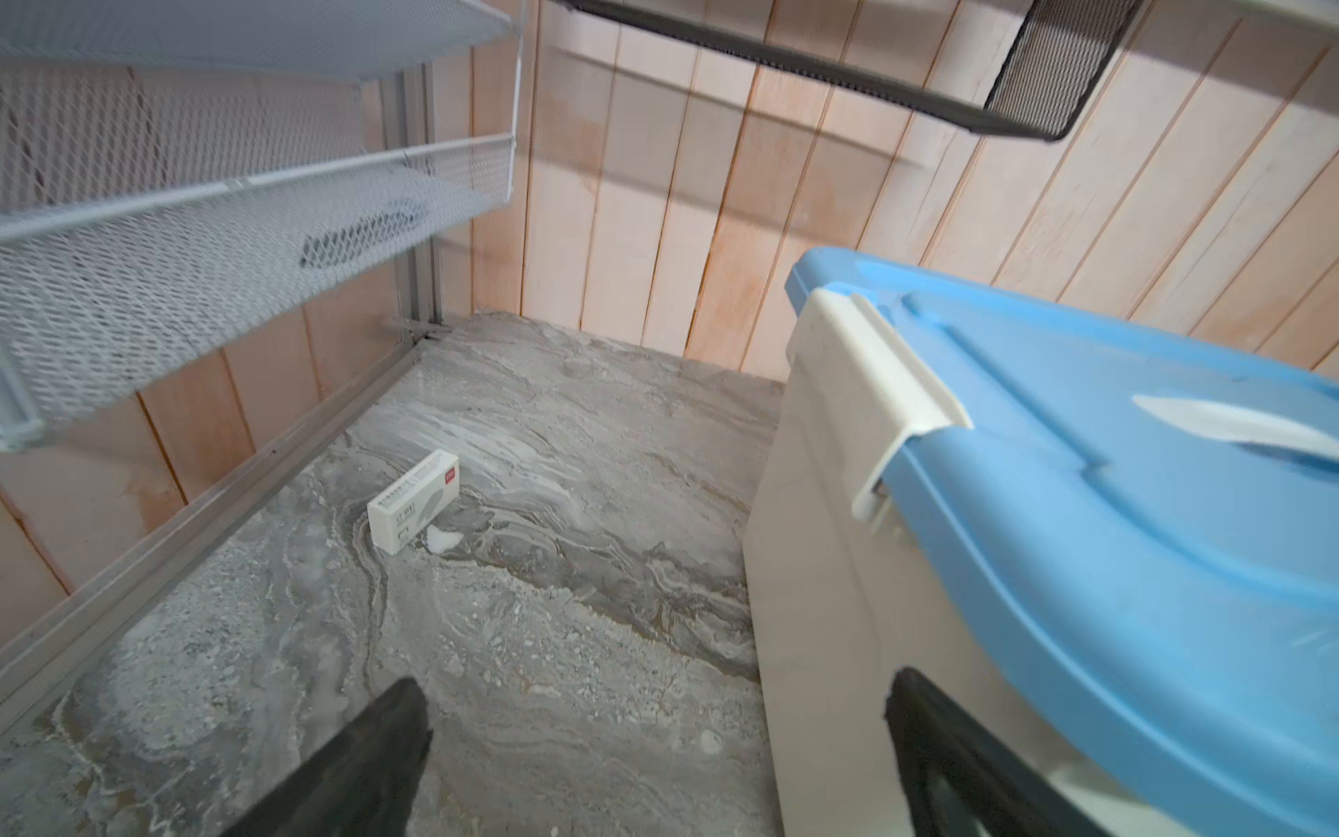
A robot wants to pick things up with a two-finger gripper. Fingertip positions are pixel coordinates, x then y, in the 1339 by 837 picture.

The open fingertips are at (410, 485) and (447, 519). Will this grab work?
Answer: Yes

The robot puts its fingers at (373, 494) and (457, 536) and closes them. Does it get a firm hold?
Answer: Yes

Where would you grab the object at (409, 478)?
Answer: [[366, 552], [464, 477]]

